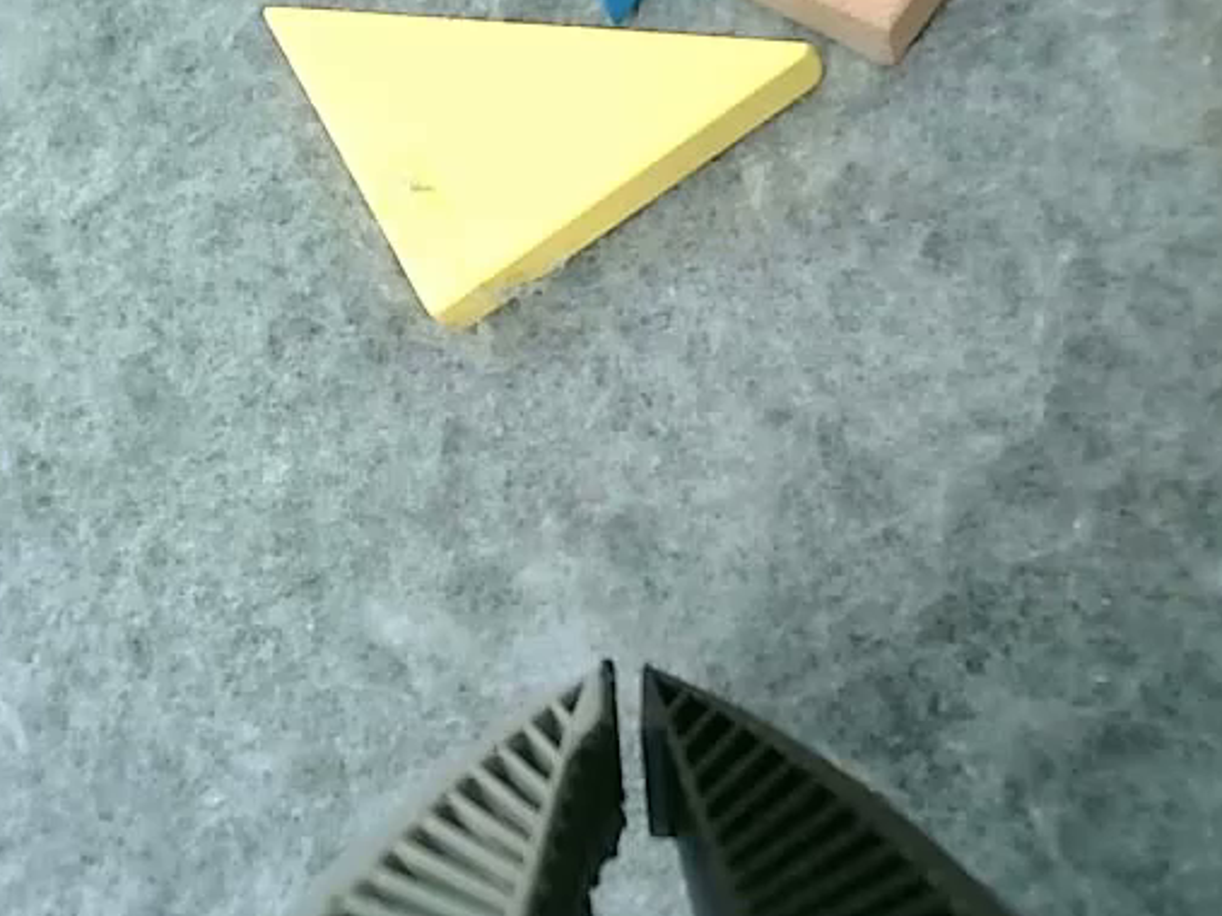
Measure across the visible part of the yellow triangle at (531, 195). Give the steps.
True size ≈ 3.8 cm
Opposite edges: (526, 288), (543, 26)
Size in the image = sqrt((543 - 526)^2 + (288 - 26)^2) = 263 px
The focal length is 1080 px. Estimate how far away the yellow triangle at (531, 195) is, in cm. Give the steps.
Depth = focal length * true size / size in the image = 1080 * 3.8 / 263 = 15.6 cm
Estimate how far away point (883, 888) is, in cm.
8.9
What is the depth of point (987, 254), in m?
0.143
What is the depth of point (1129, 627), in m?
0.132
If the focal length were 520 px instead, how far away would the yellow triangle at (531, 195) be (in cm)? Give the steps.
Depth = focal length * true size / size in the image = 520 * 3.8 / 263 = 7.5 cm
